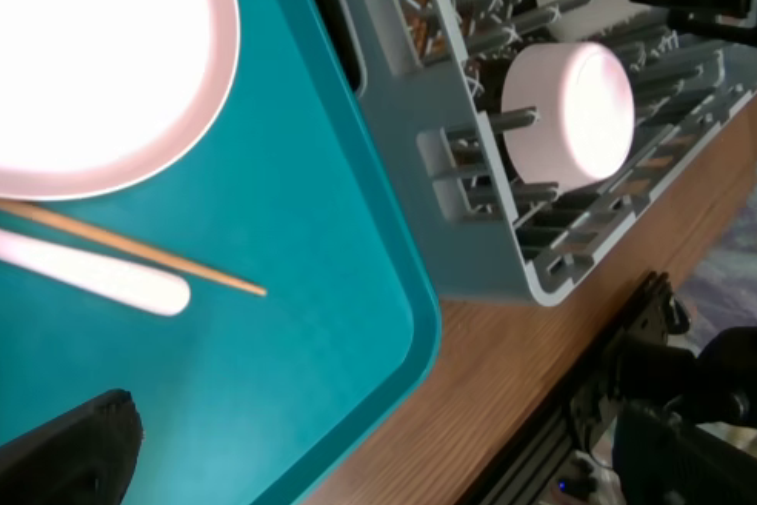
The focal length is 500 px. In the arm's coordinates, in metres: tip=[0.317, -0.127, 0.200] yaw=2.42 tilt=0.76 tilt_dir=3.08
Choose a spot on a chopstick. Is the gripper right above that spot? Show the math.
Chopstick: pixel (26, 210)
Going straight down, the gripper lands at: (143, 297)
Error right in the image ≈ -0.050 m
Error up in the image ≈ 0.044 m
Image right, in the arm's axes = (cos(yaw), sin(yaw)) = (cos(2.42), sin(2.42)) = (-0.751, 0.661)
Image up, in the arm's axes = (-sin(yaw), cos(yaw)) = (-0.661, -0.751)
Move = error right · image right + error up · image up = -0.050 · (-0.751, 0.661) + 0.044 · (-0.661, -0.751) = (0.008, -0.066) m
New position = tip + move = (0.317, -0.127) + (0.008, -0.066) = (0.325, -0.193) m
Distance to move = √(0.008² + (-0.066)²) = 0.066 m
Lined up (within 0.02 m)? 0.066 ≥ 0.02, so no
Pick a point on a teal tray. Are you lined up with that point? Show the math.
Teal tray: pixel (265, 379)
Going straight down, the gripper lands at: (143, 297)
Error right in the image ≈ 0.071 m
Error up in the image ≈ -0.056 m
Image right, in the arm's axes = (cos(yaw), sin(yaw)) = (cos(2.42), sin(2.42)) = (-0.751, 0.661)
Image up, in the arm's axes = (-sin(yaw), cos(yaw)) = (-0.661, -0.751)
Move = error right · image right + error up · image up = 0.071 · (-0.751, 0.661) + (-0.056) · (-0.661, -0.751) = (-0.016, 0.089) m
New position = tip + move = (0.317, -0.127) + (-0.016, 0.089) = (0.301, -0.038) m
Distance to move = √((-0.016)² + 0.089²) = 0.090 m
Lined up (within 0.02 m)? 0.090 ≥ 0.02, so no
